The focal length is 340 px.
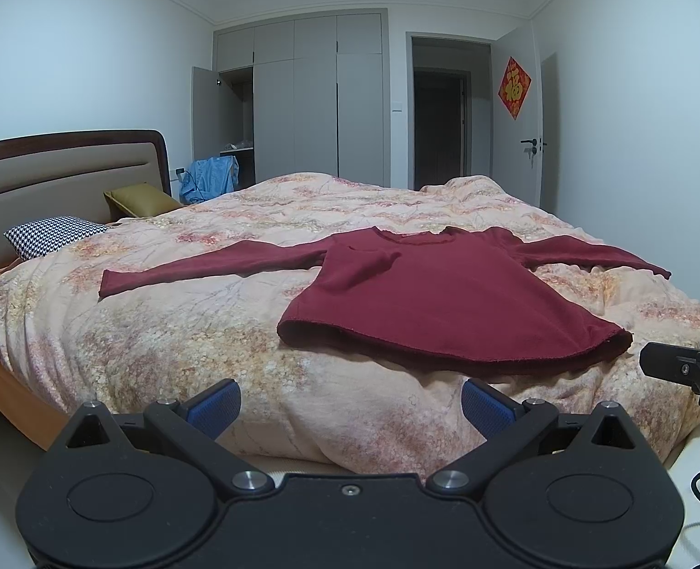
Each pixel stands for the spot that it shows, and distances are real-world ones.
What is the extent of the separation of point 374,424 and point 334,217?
846mm

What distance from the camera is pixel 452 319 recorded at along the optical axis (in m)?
0.365

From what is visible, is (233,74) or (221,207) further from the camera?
(233,74)

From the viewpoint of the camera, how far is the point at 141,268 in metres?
0.588

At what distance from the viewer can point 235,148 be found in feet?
10.534

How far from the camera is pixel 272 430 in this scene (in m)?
0.257

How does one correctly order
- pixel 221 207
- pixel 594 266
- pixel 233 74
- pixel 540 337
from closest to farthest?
pixel 540 337 < pixel 594 266 < pixel 221 207 < pixel 233 74

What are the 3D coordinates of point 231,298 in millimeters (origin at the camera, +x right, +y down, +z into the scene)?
(-158, 18, 439)

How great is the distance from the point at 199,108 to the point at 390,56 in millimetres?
1853

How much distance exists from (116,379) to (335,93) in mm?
3136

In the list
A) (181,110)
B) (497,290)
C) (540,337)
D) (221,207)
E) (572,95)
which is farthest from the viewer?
(181,110)

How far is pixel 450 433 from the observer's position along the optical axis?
0.253 metres

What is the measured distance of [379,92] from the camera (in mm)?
2797

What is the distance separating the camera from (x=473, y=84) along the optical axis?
11.888 feet

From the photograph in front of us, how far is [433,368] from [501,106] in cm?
306.3

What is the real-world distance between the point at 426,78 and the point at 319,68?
1935 mm

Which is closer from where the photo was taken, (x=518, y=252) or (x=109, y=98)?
(x=518, y=252)

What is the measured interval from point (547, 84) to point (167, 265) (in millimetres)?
3185

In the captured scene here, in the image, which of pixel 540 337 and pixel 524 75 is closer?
pixel 540 337

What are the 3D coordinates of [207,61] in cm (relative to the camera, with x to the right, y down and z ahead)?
(-142.7, -225.9, 269.8)

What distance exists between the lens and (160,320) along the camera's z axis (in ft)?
1.253

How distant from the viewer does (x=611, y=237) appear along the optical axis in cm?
175.3

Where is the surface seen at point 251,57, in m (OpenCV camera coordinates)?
(-0.974, -2.268, 2.758)
